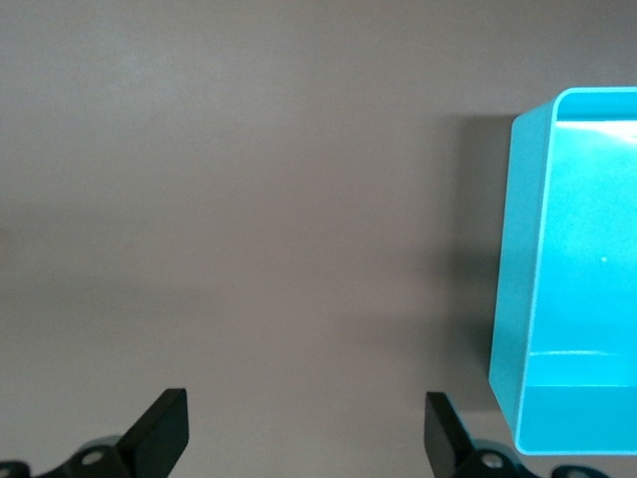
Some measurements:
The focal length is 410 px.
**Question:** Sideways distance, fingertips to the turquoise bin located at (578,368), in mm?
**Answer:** 293mm right to line up with the turquoise bin located at (578,368).

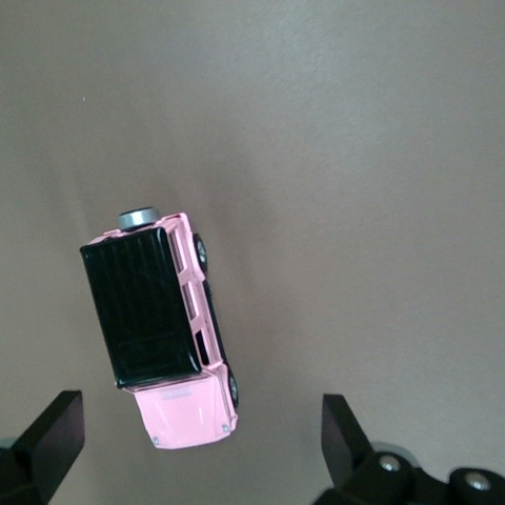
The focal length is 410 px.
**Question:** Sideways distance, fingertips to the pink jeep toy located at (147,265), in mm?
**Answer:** 25mm left to line up with the pink jeep toy located at (147,265).

